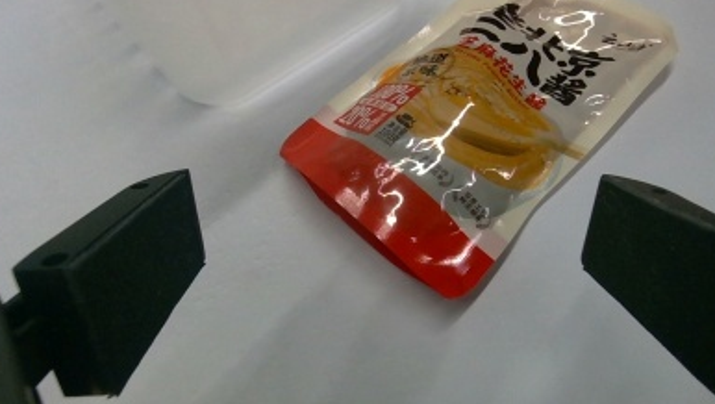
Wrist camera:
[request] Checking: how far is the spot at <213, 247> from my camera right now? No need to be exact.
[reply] 149 mm
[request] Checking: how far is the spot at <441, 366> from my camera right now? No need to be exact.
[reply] 123 mm
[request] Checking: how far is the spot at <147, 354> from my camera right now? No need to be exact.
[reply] 132 mm
